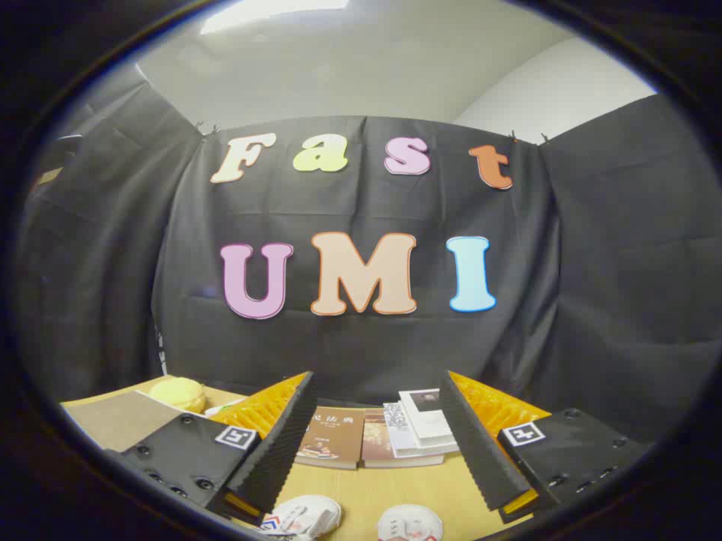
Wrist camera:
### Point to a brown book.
x=332, y=443

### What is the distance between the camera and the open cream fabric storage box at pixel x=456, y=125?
I can't spot any open cream fabric storage box.

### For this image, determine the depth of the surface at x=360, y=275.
0.862 m.

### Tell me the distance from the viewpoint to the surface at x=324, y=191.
0.925 m.

